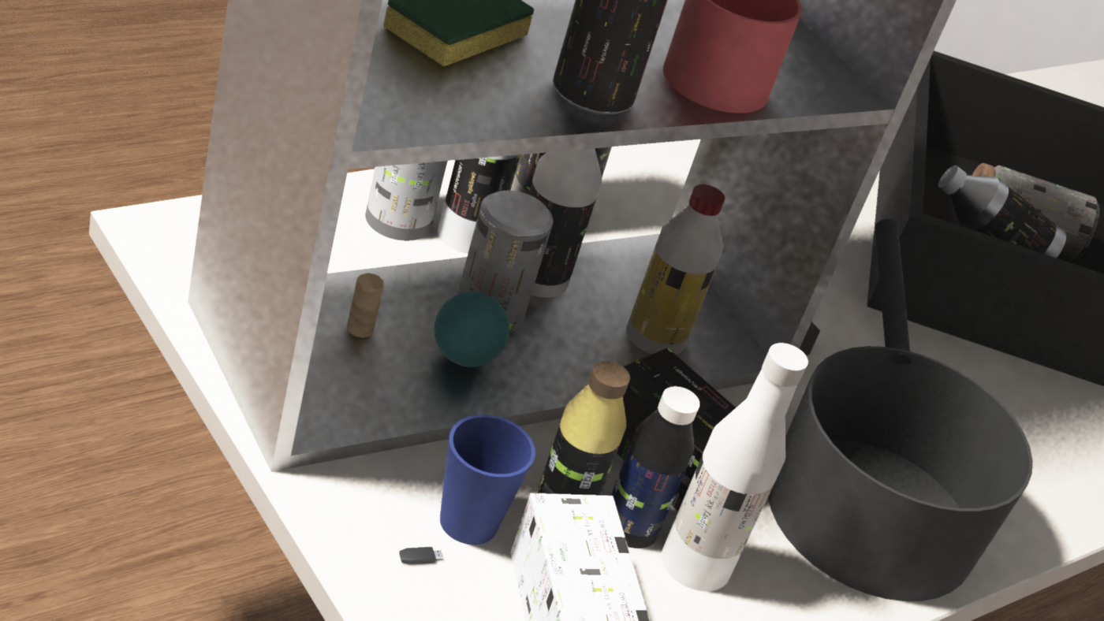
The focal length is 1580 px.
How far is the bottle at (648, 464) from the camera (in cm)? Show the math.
True size ~ 4.8 cm
Edge pixels: (626, 455), (681, 478)
Size in the image = sqrt((681 - 626)**2 + (478 - 455)**2) = 60 px
Distance = focal length * true size / size in the image = 1580 * 4.8 / 60 = 126.4 cm
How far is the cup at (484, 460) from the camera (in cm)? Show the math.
True size ~ 10.3 cm
Edge pixels: (447, 534), (505, 419)
Size in the image = sqrt((505 - 447)**2 + (534 - 419)**2) = 129 px
Distance = focal length * true size / size in the image = 1580 * 10.3 / 129 = 126.2 cm
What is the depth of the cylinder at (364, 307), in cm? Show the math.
True size ~ 6.0 cm
Edge pixels: (358, 337), (372, 273)
Size in the image = sqrt((372 - 358)**2 + (337 - 273)**2) = 66 px
Distance = focal length * true size / size in the image = 1580 * 6.0 / 66 = 143.6 cm
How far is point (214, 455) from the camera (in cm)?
216.8
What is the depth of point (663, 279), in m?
1.439
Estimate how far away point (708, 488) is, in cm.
122.7
